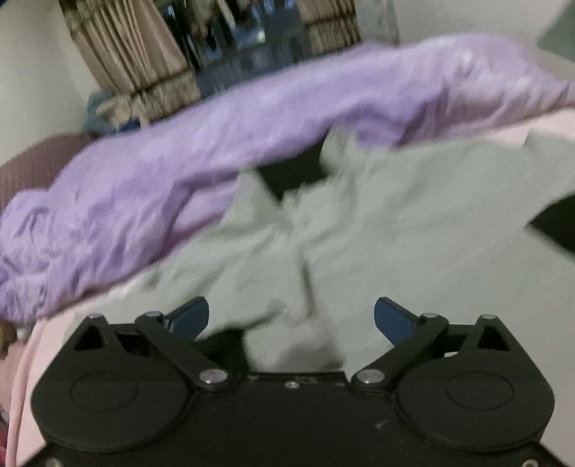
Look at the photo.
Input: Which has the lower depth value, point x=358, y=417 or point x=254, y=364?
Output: point x=358, y=417
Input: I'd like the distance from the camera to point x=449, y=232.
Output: 24cm
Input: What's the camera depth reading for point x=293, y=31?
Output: 241cm
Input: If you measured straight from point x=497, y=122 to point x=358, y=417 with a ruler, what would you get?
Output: 47cm
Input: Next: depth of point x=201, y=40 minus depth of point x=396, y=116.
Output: 193cm
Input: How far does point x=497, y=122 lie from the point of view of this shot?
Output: 32cm
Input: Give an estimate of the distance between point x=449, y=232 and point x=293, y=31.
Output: 314cm
